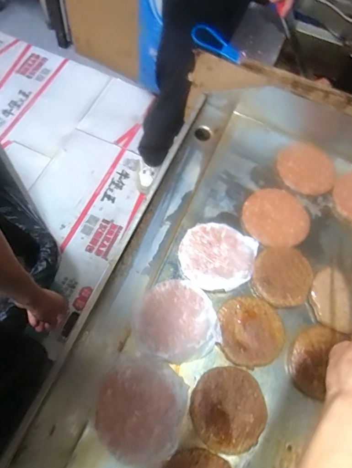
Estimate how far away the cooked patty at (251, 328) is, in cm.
47.0
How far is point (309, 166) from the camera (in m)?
0.594
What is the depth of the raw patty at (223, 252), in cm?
51.2
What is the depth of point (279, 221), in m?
0.553
